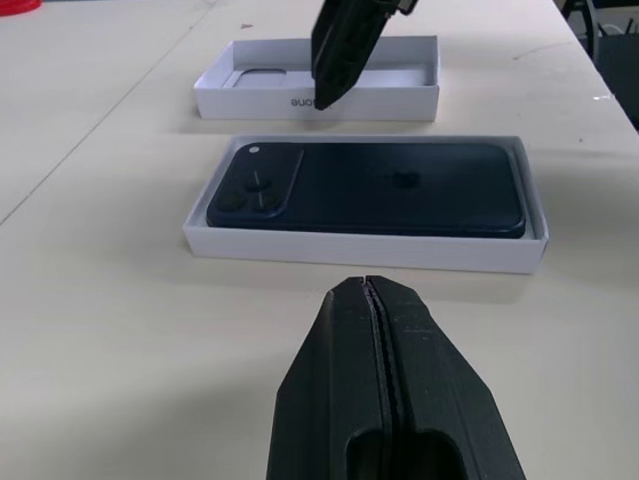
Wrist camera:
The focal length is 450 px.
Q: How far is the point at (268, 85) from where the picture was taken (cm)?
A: around 37.2cm
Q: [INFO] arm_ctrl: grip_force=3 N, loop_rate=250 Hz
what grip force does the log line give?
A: The log gives a grip force of 3 N.
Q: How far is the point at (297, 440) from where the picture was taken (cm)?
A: around 5.9cm
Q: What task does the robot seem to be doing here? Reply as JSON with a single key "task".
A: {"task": "packing or unpacking a boxed phone"}
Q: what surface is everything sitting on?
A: A pale, off-white tabletop.
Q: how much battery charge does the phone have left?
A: I can't tell the phone's battery charge from this photo.
